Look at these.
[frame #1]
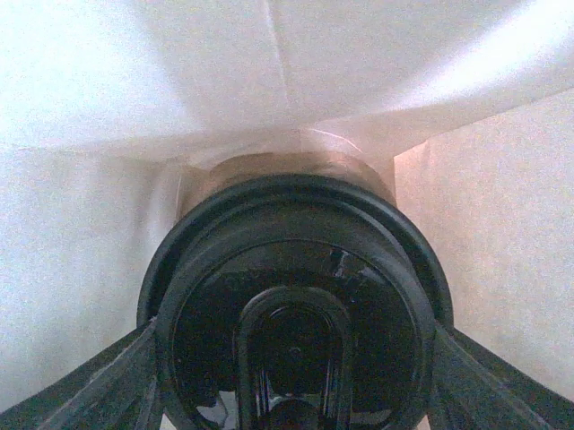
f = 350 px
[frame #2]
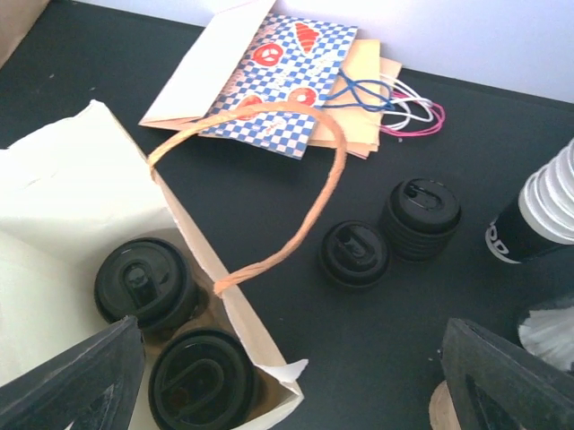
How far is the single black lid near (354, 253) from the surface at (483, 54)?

about 42.2 cm

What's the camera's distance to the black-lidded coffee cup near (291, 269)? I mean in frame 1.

about 8.5 cm

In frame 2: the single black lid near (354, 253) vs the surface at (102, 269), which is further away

the single black lid near (354, 253)

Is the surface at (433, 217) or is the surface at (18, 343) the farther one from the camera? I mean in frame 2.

the surface at (433, 217)

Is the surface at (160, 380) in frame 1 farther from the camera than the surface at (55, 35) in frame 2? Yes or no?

no

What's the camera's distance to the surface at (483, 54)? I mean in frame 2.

about 56.7 cm

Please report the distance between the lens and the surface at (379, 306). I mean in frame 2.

about 42.7 cm

